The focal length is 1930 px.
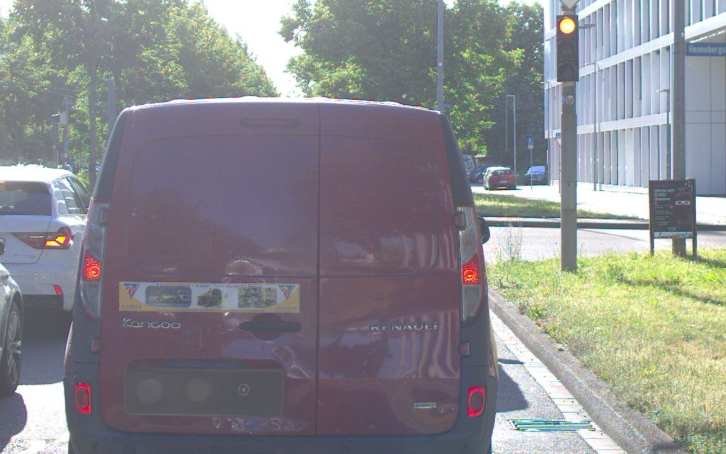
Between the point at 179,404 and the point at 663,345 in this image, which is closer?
the point at 179,404

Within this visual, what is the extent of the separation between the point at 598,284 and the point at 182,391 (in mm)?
13703

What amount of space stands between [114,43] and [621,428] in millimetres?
57950

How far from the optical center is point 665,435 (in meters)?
10.2

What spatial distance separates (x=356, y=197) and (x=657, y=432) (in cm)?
347

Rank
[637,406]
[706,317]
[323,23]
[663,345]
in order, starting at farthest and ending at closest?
[323,23]
[706,317]
[663,345]
[637,406]

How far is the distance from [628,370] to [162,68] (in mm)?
59529

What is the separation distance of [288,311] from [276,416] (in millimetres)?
418

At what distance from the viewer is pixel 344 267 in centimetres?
752

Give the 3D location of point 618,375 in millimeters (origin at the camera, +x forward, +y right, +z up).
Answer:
(12664, 1674, -967)

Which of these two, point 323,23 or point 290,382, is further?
point 323,23

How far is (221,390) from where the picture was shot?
24.6 feet

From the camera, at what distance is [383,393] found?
7494 mm

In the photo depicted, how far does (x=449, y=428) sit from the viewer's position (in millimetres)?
7578

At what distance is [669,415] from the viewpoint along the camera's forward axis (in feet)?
35.1

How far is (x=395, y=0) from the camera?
218 ft

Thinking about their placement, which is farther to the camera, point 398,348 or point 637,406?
point 637,406

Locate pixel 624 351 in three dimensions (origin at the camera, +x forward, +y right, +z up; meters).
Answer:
(14.23, 1.93, -0.91)

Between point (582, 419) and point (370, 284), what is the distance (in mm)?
4721

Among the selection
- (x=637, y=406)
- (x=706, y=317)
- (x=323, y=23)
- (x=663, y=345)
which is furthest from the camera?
(x=323, y=23)

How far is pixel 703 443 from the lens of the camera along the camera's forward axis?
9777 millimetres

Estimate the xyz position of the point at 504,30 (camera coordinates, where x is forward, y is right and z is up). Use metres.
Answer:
(67.29, 4.96, 6.81)

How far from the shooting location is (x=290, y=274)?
24.5ft
